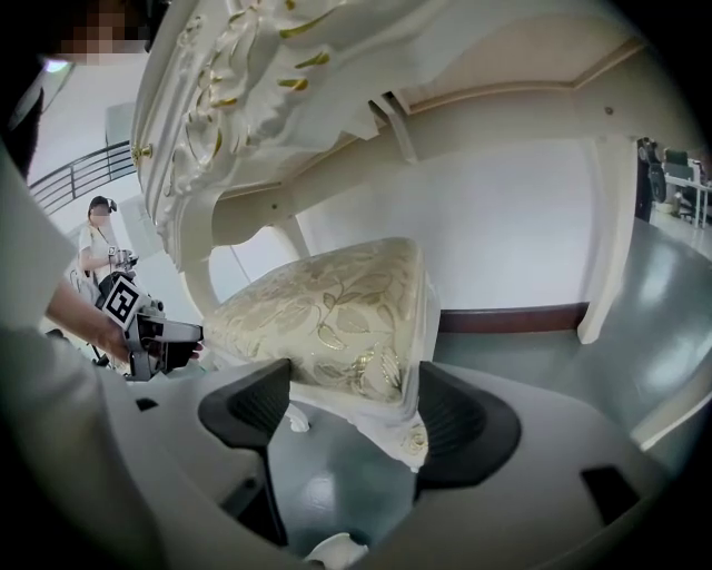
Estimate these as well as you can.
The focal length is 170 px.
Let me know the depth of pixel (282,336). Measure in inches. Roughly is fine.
4
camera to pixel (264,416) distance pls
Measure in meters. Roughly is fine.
0.06
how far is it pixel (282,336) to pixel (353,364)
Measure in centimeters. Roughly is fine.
5
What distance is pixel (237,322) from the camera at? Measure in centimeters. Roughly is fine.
12
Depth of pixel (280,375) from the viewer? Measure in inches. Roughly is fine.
3
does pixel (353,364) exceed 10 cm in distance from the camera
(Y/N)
N.
